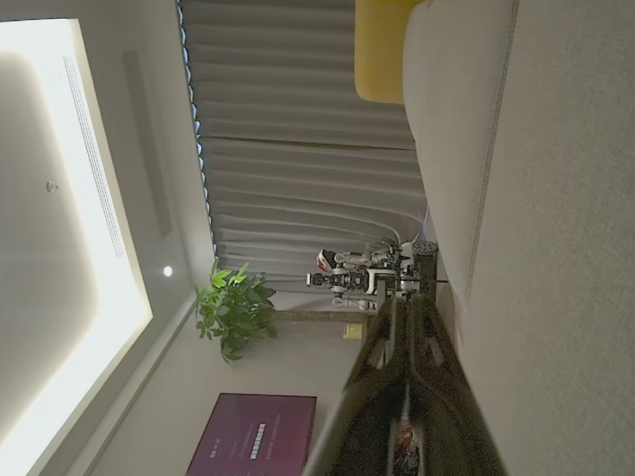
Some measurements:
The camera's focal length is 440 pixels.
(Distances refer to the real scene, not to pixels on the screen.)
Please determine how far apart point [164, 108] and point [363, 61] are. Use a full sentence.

The real-world distance between point [164, 108] and point [363, 61] is approximately 6.2 ft.

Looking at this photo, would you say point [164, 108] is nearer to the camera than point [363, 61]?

No.

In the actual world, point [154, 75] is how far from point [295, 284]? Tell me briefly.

Going straight from point [154, 75] to point [295, 284] covers 7.1 ft.

